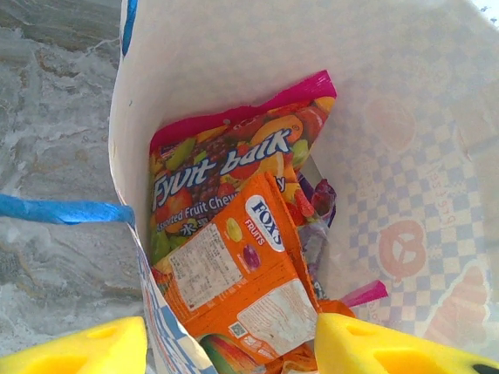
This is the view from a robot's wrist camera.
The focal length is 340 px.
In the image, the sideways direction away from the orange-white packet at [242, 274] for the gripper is left.
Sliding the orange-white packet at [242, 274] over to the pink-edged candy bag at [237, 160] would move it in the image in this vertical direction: up.
